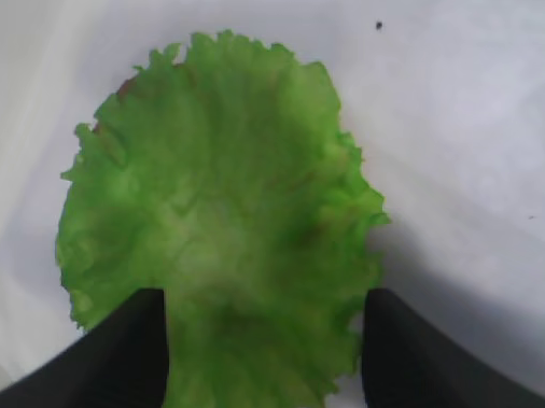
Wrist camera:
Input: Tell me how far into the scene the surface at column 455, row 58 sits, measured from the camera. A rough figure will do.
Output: Roughly 14 cm from the viewpoint.
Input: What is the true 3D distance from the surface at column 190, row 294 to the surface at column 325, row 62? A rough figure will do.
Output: Approximately 8 cm.
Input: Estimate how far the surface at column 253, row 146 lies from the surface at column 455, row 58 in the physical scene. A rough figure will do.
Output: About 6 cm.
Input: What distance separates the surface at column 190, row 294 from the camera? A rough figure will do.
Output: It's about 16 cm away.
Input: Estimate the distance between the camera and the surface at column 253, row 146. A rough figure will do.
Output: Around 15 cm.
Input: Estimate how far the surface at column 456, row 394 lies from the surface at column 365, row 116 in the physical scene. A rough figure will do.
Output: 10 cm
